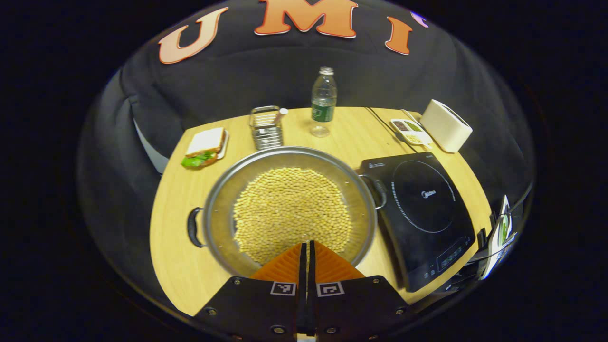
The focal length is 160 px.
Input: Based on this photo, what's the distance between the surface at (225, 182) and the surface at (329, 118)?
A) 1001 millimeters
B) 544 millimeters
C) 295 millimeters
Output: C) 295 millimeters
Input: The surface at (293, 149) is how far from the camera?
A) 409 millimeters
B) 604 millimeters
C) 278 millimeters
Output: C) 278 millimeters
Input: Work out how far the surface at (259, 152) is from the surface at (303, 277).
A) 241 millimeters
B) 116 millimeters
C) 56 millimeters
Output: A) 241 millimeters
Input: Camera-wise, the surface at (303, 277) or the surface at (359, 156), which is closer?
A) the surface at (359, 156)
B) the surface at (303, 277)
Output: B) the surface at (303, 277)
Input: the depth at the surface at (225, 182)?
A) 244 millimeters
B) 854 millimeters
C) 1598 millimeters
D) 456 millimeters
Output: A) 244 millimeters
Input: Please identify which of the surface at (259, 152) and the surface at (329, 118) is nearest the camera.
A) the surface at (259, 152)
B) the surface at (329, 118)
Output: A) the surface at (259, 152)
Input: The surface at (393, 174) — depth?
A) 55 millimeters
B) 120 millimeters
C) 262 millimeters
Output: C) 262 millimeters
